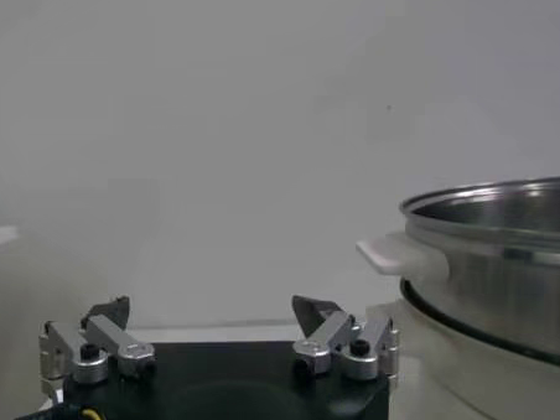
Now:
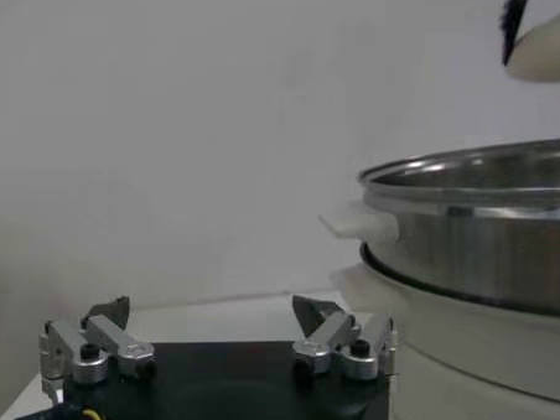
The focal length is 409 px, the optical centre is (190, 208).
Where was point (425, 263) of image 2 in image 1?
[476, 307]
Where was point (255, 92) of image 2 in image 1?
[289, 110]
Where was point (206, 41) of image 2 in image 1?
[240, 57]
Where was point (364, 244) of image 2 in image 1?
[406, 280]
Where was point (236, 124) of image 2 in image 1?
[267, 142]
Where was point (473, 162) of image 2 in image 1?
[530, 194]
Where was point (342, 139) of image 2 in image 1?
[378, 161]
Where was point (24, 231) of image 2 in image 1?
[49, 241]
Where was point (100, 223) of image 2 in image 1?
[126, 237]
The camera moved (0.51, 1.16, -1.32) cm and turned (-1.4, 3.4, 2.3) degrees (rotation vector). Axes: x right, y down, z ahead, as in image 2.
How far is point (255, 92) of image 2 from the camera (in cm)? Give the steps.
Same point in image 1: (289, 110)
Lens distortion: small
Corrected for the turn = (289, 110) rotated by (1.4, -3.4, -2.3) degrees = (260, 97)
Shift in x = 260 - 255 = 5 px, too small to triangulate
Depth ≈ 63.7 cm
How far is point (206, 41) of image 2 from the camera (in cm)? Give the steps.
Same point in image 1: (240, 57)
Lens distortion: small
Corrected for the turn = (240, 57) rotated by (1.4, -3.4, -2.3) degrees = (210, 45)
Shift in x = 210 - 206 = 4 px, too small to triangulate
Depth ≈ 63.3 cm
